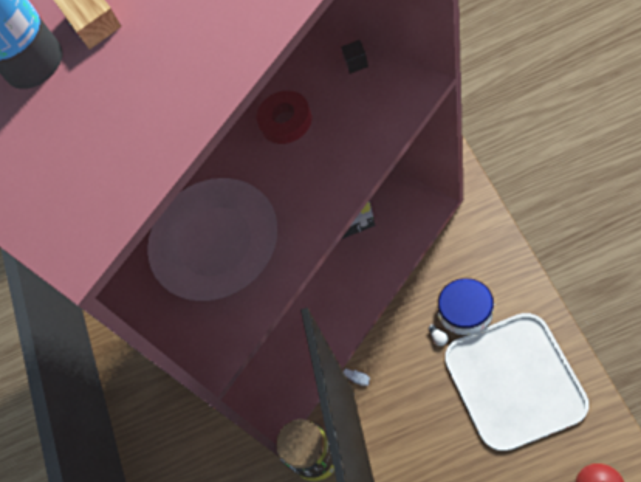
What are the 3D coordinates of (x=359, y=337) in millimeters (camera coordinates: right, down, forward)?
(63, 155, 1156)

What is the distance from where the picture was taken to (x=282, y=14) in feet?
2.067

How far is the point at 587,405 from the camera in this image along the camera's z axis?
41.21 inches

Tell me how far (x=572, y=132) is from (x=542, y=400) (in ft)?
3.710

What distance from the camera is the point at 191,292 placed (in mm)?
874

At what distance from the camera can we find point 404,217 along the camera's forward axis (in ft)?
4.061

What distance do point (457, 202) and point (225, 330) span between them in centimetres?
53.5

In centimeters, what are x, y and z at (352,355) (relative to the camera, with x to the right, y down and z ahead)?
(5.1, 18.6, 115.6)

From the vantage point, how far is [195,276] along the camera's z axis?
891mm

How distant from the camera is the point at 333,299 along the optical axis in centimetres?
119.4

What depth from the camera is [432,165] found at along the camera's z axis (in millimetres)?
1185

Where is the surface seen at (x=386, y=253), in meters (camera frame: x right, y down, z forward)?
(0.108, 0.023, 1.214)

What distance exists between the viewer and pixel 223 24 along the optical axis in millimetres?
639

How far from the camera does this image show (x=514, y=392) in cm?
108.0
